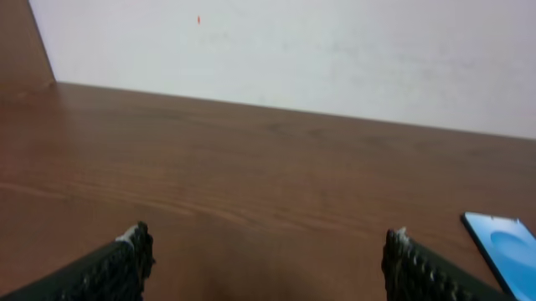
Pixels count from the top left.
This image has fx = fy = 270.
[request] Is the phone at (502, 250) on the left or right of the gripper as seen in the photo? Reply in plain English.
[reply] With respect to the fingers, the phone at (502, 250) is located on the right.
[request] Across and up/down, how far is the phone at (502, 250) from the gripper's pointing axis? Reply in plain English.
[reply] Aligning the claw with the phone at (502, 250) in the gripper frame takes 26.5 cm to the right and 16.6 cm down.
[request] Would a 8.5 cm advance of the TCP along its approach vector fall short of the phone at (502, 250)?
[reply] yes
